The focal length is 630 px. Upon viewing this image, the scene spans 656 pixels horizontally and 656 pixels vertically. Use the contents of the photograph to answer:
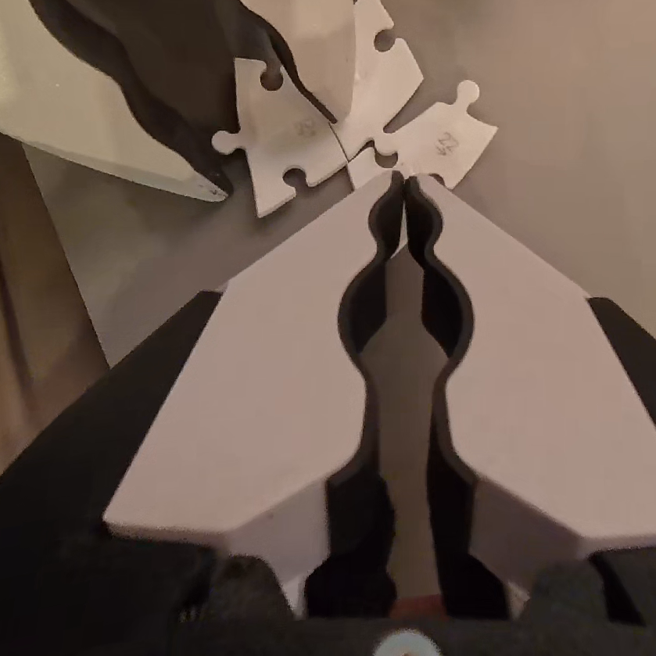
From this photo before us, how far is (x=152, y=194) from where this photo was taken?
16.0 cm

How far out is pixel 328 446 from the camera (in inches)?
2.97

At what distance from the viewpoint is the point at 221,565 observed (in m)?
0.067

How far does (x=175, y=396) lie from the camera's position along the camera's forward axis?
8.3cm

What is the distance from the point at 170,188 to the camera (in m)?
0.144

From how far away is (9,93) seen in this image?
0.372ft

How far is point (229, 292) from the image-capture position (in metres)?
0.098
